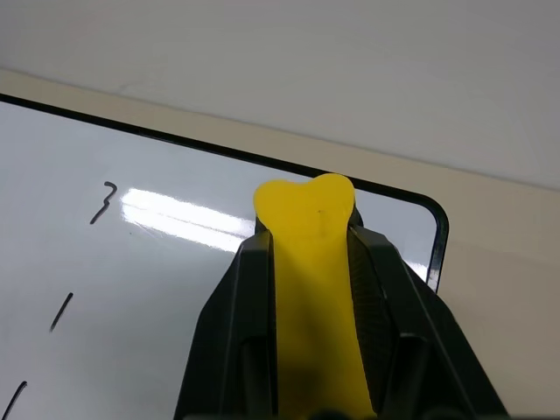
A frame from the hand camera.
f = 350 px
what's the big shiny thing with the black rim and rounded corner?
a whiteboard

What's the range from the camera to the spot at [304, 219] in mm? A rough figure will do.
102 millimetres.

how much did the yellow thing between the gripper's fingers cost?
i can't tell its price from the photo.

How far does the spot located at [311, 254] lie from the point of view of this shot in mm? A rough figure will do.
98 millimetres.

Give me the direct distance from the spot located at [311, 254] to the spot at [322, 360]. (in mm) A rough figure will do.
28 millimetres.

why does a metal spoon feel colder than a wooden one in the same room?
metal conducts heat away from your hand faster than wood does.

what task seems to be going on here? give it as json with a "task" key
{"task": "possibly wiping black marks off a whiteboard"}

